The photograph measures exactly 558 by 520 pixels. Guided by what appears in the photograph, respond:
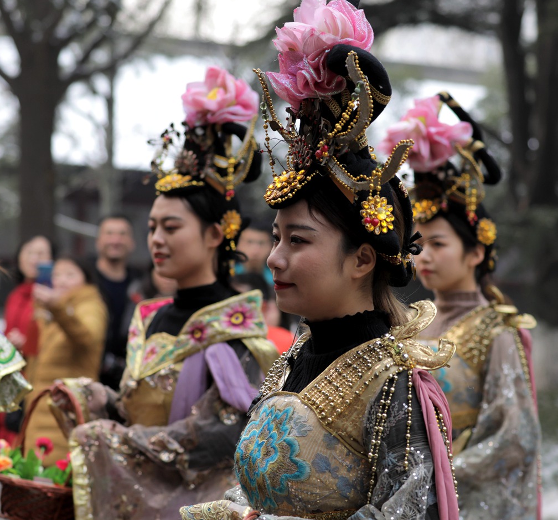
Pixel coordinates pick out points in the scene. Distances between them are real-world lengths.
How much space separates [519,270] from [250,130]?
8.83 m

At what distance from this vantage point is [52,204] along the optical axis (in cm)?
988

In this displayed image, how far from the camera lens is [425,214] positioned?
12.4ft

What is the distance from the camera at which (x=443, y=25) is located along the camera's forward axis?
11.5m

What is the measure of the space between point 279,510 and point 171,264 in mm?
1594

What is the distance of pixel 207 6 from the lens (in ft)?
35.0

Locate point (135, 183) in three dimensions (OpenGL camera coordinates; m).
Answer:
(-2.79, 1.50, -15.78)

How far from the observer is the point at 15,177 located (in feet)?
51.4

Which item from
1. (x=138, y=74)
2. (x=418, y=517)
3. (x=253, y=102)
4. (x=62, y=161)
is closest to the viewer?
(x=418, y=517)

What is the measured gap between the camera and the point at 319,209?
82.7 inches

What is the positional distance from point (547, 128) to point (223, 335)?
9.73 m

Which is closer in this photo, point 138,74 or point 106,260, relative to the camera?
point 106,260

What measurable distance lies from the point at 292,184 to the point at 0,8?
8.24 metres

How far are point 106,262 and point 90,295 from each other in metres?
1.00

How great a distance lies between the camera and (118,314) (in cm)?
589

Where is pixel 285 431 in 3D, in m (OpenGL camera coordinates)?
(0.02, -0.44, -2.07)

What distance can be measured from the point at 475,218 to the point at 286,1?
743 cm

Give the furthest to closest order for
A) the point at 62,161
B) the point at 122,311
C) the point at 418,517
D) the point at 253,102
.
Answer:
the point at 62,161 > the point at 122,311 > the point at 253,102 > the point at 418,517

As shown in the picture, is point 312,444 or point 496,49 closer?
point 312,444

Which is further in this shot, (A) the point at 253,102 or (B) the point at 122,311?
(B) the point at 122,311

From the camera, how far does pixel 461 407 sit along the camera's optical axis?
367cm

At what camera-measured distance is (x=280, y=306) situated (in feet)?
7.09

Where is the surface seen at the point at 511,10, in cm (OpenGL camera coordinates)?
(335, 359, -1163)
